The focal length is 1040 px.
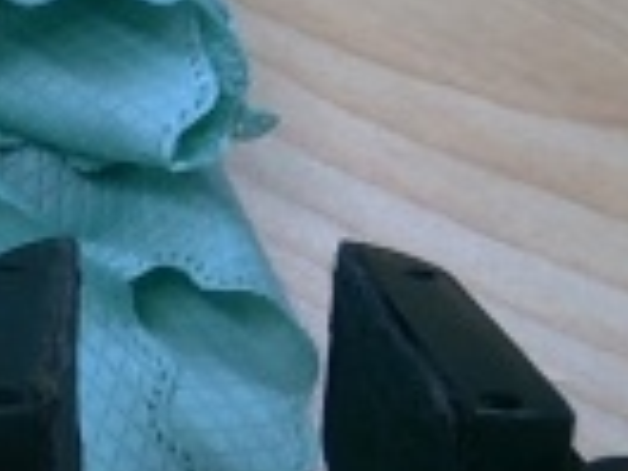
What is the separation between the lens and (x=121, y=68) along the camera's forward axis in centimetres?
12.6

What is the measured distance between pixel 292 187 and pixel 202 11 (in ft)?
0.111

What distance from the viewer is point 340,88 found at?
161mm

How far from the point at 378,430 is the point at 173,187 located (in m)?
0.047

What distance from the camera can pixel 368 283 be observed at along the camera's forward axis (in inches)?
3.63

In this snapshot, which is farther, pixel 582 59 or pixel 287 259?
pixel 582 59

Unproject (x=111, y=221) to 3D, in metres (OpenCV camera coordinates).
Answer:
(-0.024, -0.002, 0.121)

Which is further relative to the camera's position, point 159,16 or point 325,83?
point 325,83

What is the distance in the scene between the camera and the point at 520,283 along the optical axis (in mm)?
146

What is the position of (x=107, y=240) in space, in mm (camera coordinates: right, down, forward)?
(-24, 1, 119)

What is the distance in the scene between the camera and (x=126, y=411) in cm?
10.8

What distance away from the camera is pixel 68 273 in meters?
0.089

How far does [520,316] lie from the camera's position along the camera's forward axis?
14.2 centimetres

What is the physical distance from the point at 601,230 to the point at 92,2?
76 millimetres

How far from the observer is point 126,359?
112 millimetres

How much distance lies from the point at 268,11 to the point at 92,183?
58mm

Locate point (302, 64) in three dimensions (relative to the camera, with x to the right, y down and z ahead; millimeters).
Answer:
(-3, -26, 164)

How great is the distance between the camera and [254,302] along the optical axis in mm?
115

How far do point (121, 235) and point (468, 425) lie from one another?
5.8 centimetres

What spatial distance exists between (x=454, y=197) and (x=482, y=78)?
0.023 meters
